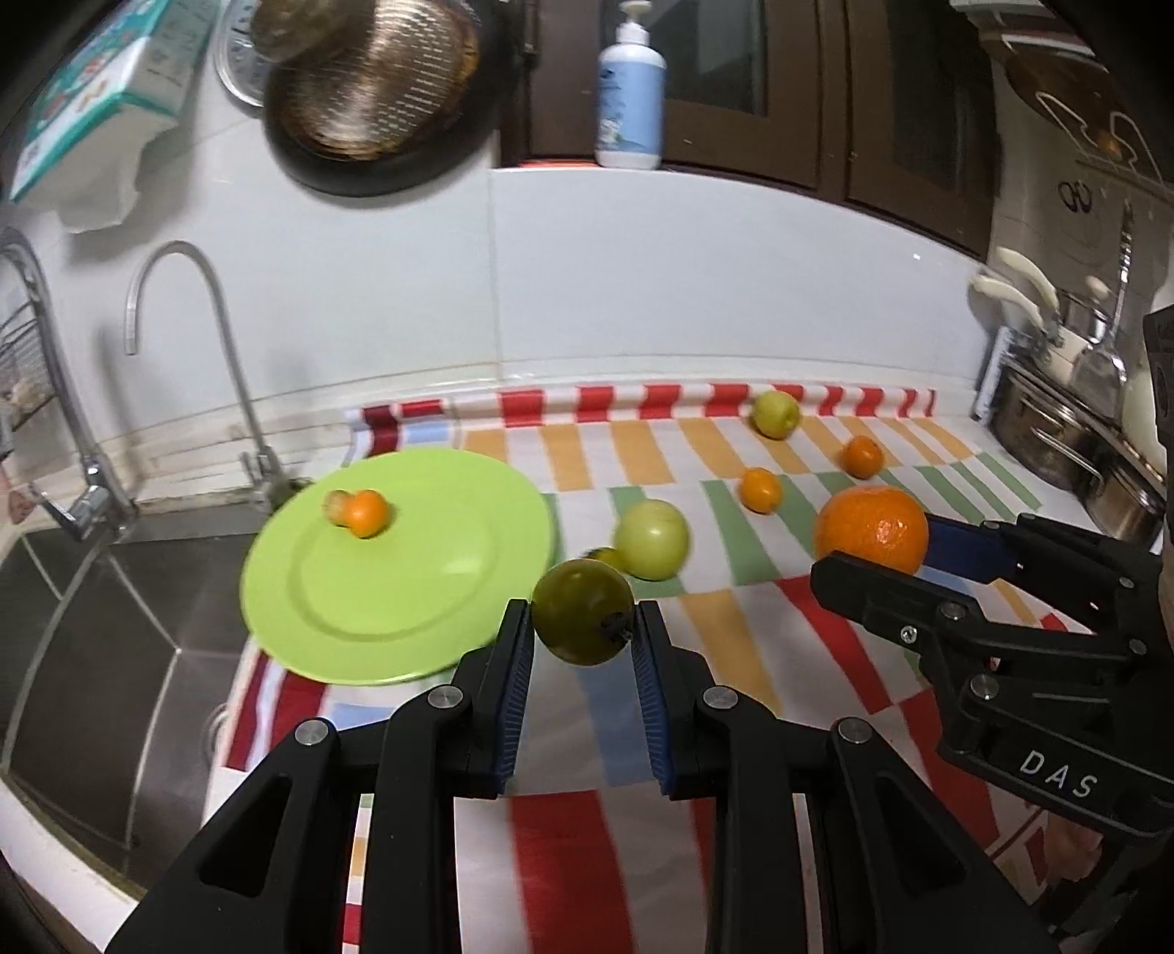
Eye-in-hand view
Q: Is the pale green apple narrow enough for gripper fingers that max out at 20 millimetres?
A: Yes
B: No
A: B
Q: The pale green apple is where the small orange seen at (364, 511) has to end up. Which way does it move, left or right?
A: left
B: right
A: B
Q: Measured from the camera, is the small orange seen at (364, 511) farther or closer than the dark green fruit seen at (582, 610)?
A: closer
B: farther
A: B
Q: In the frame, is the small orange seen at (364, 511) to the right or to the left of the dark green fruit seen at (582, 610)?
A: right
B: left
A: B
Q: left or right: which way does the pale green apple go to reach the lime green plate seen at (439, 587)?
A: left
B: right
A: A
Q: What is the depth of the pale green apple relative to the dark green fruit seen at (582, 610), as seen from the camera: farther or closer?
A: closer
B: farther
A: B
Q: To reach the dark green fruit seen at (582, 610), which is stationary, would the lime green plate seen at (439, 587) move closer to the camera or farther from the camera?
A: closer
B: farther
A: A
